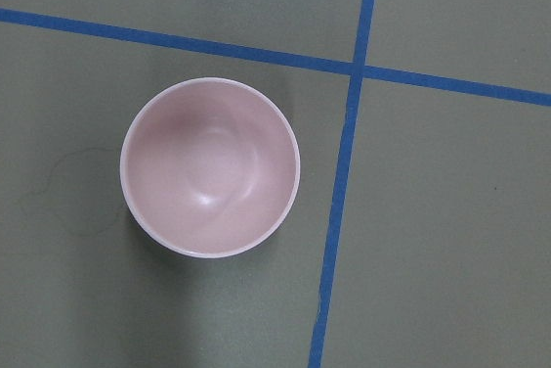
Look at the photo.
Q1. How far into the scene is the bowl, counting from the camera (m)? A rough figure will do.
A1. I'd estimate 0.36 m.

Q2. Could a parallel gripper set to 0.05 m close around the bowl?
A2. nope

